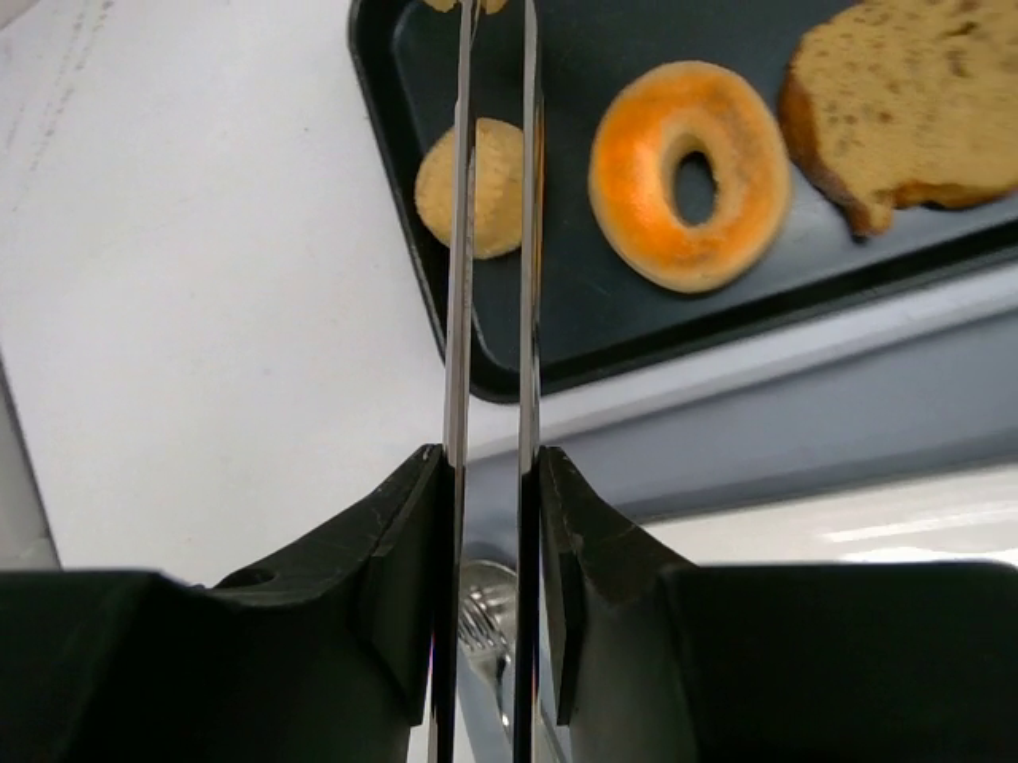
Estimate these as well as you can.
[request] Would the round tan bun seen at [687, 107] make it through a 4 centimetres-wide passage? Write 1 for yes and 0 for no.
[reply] 0
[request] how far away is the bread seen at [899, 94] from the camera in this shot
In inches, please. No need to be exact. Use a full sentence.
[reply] The bread seen at [899, 94] is at a depth of 10 inches.
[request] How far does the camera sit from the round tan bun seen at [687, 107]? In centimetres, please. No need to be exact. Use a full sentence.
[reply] The round tan bun seen at [687, 107] has a depth from the camera of 26 centimetres.
